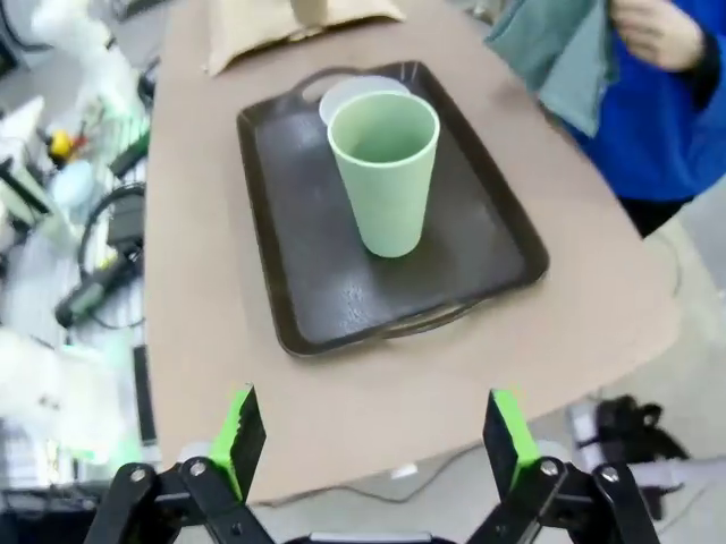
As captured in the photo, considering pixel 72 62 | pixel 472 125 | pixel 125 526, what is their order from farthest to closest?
pixel 72 62 → pixel 472 125 → pixel 125 526

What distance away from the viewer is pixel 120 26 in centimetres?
277.4

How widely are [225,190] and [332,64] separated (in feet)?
0.956

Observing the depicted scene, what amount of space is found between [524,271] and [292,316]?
0.816 ft

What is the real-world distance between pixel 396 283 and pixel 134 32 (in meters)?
3.675

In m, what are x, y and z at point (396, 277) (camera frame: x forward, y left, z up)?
(0.427, -0.030, 0.004)

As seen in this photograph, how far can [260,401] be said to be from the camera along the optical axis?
1.265 ft

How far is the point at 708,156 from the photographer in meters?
0.428

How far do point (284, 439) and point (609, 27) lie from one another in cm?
56.3

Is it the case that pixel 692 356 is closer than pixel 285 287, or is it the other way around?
pixel 285 287

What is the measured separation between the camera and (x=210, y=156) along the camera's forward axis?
544 mm

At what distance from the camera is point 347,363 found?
396 millimetres

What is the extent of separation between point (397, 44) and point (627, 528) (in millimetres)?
722

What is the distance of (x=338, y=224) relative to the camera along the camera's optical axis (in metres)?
0.462

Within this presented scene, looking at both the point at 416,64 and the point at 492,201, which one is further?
the point at 416,64

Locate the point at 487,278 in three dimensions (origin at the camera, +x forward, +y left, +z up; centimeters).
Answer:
(41.7, -12.4, 0.3)

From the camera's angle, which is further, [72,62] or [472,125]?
[72,62]

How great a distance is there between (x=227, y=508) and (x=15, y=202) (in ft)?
2.844

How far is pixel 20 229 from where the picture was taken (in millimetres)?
651

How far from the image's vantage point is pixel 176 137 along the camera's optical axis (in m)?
0.575

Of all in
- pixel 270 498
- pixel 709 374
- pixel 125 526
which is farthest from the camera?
pixel 709 374

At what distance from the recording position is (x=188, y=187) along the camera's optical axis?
52.2 centimetres

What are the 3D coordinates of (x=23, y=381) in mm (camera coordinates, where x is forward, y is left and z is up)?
(338, 391, -114)
